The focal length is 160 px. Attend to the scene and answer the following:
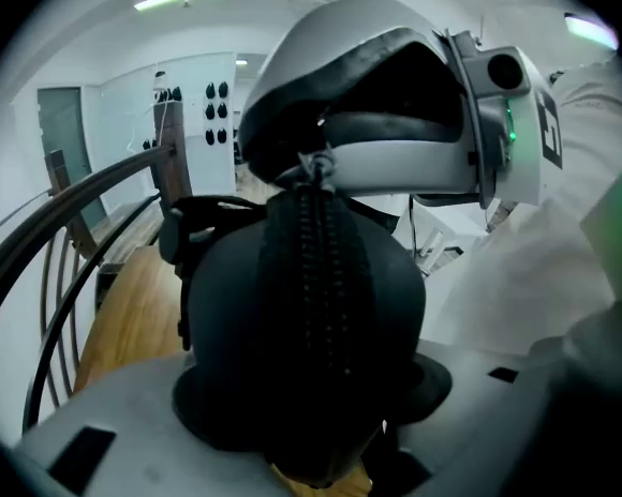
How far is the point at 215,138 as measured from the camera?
2.055 metres

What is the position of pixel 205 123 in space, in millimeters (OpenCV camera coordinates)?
(-1608, -1922, 1865)

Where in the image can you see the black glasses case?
(309, 322)

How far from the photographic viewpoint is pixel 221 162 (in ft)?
7.590

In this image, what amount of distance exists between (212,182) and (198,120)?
1.049 meters

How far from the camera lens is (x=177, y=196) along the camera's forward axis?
35.45 inches

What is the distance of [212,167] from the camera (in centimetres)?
232.0

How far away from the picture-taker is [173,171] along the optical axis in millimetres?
798

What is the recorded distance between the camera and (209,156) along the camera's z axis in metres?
2.201

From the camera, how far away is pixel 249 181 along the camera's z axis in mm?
3308

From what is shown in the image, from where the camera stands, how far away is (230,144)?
2.177m

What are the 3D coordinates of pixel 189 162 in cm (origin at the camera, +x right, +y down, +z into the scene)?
(-200.4, -143.9, 213.3)
